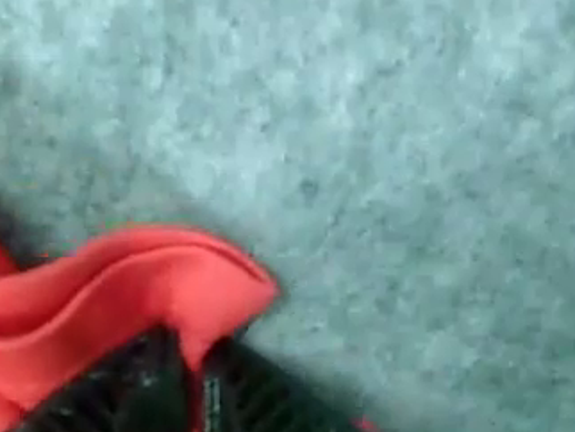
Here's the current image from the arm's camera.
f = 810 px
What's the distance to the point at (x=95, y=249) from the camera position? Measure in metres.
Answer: approx. 0.110 m
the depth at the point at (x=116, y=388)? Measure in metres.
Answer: approx. 0.111 m
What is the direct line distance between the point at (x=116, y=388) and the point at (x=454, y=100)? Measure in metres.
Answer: approx. 0.059 m
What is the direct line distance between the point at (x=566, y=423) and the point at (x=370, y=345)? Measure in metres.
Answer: approx. 0.031 m
